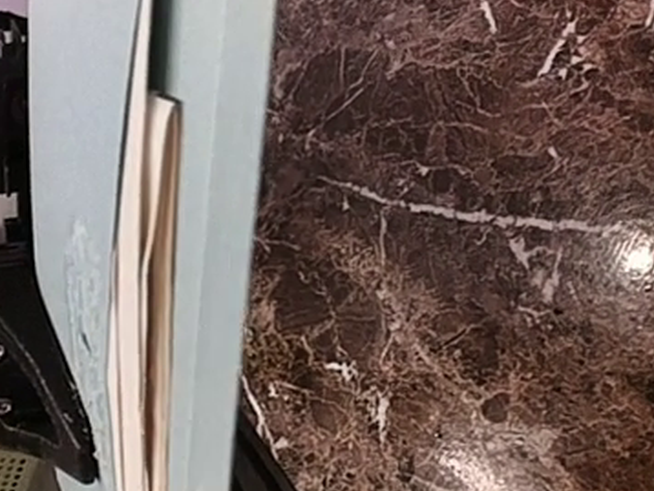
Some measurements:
Q: What distance separates point (x=501, y=396) from the camera? Answer in a sentence.
A: The distance from the camera to point (x=501, y=396) is 30.4 cm.
Q: Could you work out the distance between point (x=623, y=490) and point (x=559, y=406)? Answer in a sentence.
A: Going straight from point (x=623, y=490) to point (x=559, y=406) covers 5.2 cm.
Q: How far are point (x=326, y=457) and point (x=600, y=375) from each other? Tell me briefly.
A: Straight-line distance, point (x=326, y=457) to point (x=600, y=375): 18.5 cm.
Q: What distance separates point (x=388, y=424) from the camera? Answer in a sentence.
A: Seen from the camera, point (x=388, y=424) lies at a depth of 35.4 cm.
Q: What distance is there between point (x=501, y=396) and point (x=388, y=424)? Answer in a sentence.
A: From point (x=501, y=396) to point (x=388, y=424) it is 7.8 cm.
